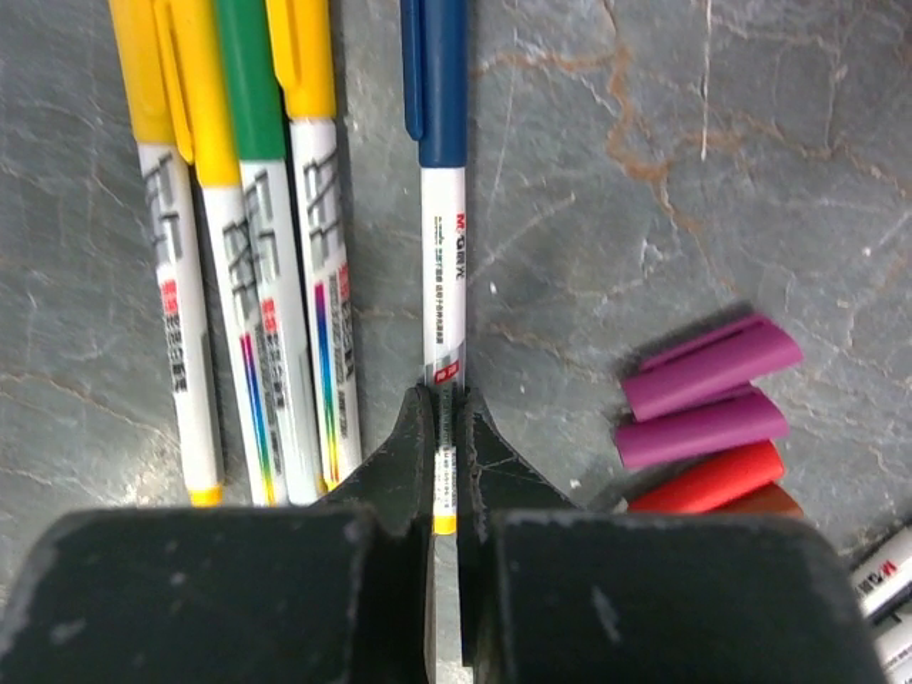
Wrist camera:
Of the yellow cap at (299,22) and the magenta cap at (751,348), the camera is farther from the magenta cap.
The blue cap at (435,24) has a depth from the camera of 111 millimeters.
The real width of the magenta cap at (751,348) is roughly 15 millimeters.
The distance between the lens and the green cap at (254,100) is 117 millimeters.
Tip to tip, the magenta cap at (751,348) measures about 39 millimeters.
